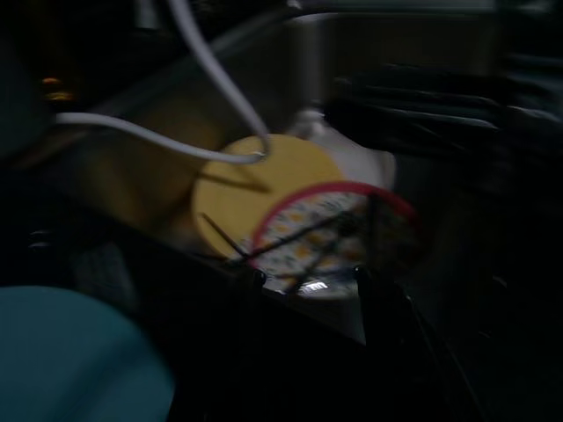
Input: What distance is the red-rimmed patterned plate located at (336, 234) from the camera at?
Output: Around 42.5 cm.
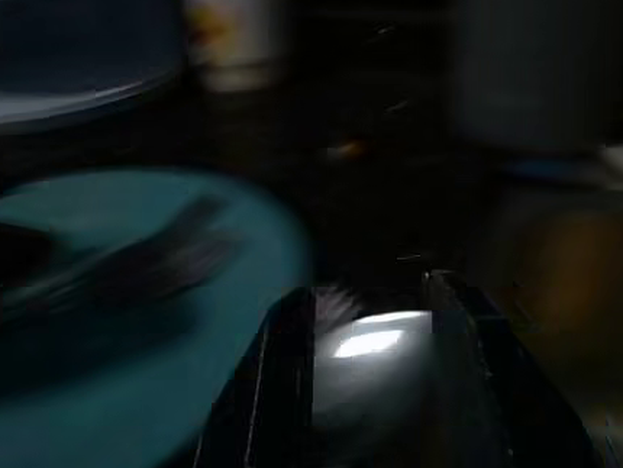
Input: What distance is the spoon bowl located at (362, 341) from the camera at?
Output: Around 18.8 cm.
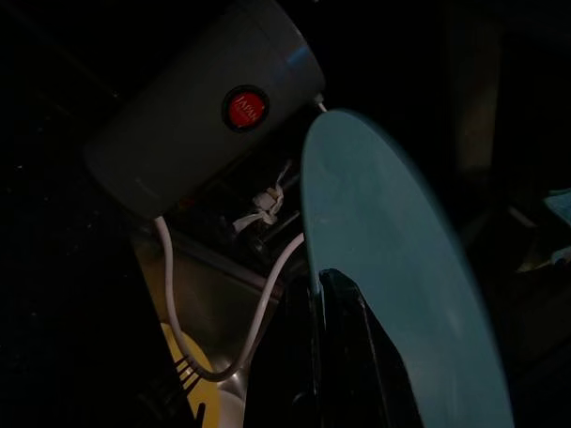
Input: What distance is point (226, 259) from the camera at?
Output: Around 60.4 cm.
